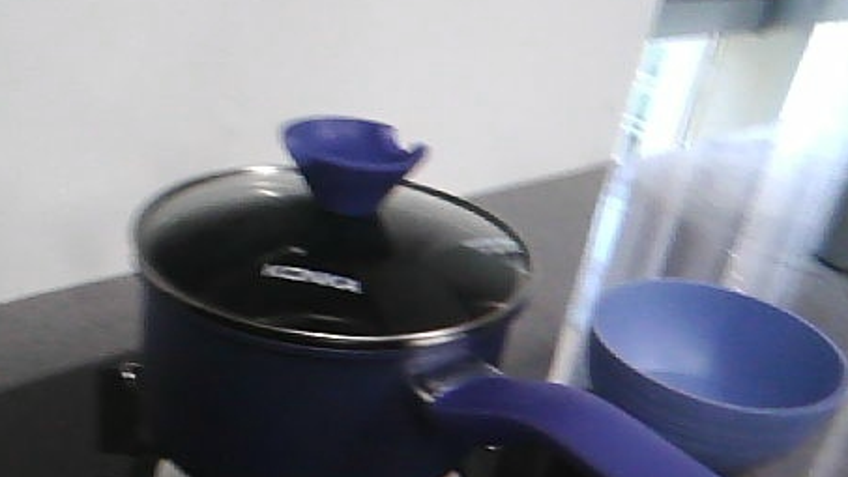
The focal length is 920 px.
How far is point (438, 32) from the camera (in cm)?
72.1
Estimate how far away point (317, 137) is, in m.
0.38
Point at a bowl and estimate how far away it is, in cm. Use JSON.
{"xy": [725, 373], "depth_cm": 58.6}
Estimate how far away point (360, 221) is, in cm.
38.5
